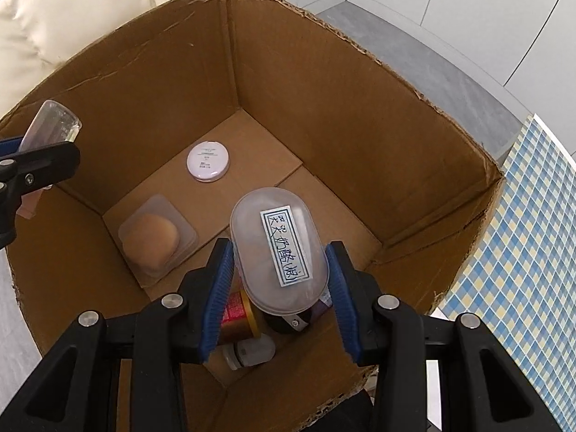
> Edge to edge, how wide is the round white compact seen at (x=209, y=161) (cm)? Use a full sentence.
In reality, the round white compact seen at (x=209, y=161) is 5.8 centimeters wide.
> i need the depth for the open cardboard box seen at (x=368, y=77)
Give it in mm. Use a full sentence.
Looking through the camera, the open cardboard box seen at (x=368, y=77) is about 193 millimeters away.
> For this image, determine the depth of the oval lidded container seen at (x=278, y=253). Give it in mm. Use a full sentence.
The z-distance from the camera to the oval lidded container seen at (x=278, y=253) is 108 millimeters.
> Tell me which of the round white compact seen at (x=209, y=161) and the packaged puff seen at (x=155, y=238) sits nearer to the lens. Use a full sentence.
Of the round white compact seen at (x=209, y=161) and the packaged puff seen at (x=155, y=238), the camera is closer to the packaged puff.
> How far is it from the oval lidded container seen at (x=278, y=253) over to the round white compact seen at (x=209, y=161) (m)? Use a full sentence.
The Euclidean distance from the oval lidded container seen at (x=278, y=253) to the round white compact seen at (x=209, y=161) measures 0.273 meters.
